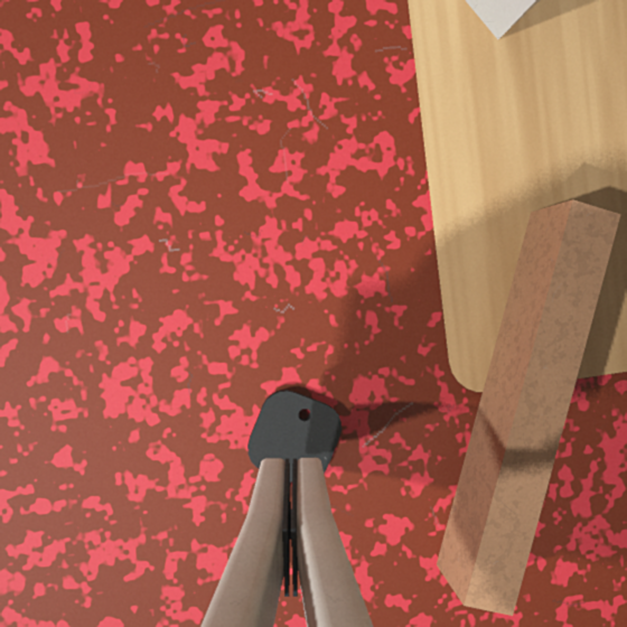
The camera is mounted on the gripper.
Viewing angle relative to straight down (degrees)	6°
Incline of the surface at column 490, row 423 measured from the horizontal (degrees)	90°
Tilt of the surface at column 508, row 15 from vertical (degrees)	0°
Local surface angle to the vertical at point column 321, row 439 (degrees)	90°
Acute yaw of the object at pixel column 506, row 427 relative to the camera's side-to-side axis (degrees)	75°
